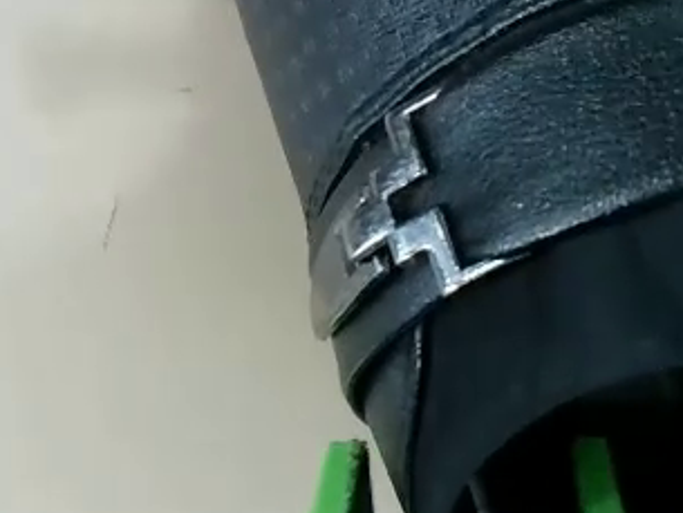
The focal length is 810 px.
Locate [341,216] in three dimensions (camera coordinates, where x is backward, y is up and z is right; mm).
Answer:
(-98, 5, 0)

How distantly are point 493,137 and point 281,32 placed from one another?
4.2 centimetres

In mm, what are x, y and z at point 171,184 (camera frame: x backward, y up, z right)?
(-167, 15, -36)

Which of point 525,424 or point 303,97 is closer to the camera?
point 525,424

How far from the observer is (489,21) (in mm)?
85

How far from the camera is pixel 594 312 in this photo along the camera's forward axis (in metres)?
0.076

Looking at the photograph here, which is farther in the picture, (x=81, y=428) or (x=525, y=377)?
(x=81, y=428)

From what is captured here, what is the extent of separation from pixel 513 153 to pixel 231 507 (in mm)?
147

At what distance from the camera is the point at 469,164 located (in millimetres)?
84

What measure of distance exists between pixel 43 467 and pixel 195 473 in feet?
0.133

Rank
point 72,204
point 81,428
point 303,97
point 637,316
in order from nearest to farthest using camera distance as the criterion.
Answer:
point 637,316 < point 303,97 < point 72,204 < point 81,428

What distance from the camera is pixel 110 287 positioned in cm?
17.5

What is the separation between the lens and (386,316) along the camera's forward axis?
0.302ft

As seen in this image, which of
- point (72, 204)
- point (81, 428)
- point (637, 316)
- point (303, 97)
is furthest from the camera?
point (81, 428)

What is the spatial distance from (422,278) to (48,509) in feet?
0.517

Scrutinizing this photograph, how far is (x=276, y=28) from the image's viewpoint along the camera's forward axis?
0.371 feet

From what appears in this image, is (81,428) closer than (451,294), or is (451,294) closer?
(451,294)

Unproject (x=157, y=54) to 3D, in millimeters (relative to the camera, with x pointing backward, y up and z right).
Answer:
(-156, 40, -37)

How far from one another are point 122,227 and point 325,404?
0.203 ft

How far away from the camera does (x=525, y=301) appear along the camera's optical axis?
0.264 ft

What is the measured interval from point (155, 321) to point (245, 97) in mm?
55

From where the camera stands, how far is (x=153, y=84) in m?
0.158

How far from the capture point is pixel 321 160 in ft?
0.344
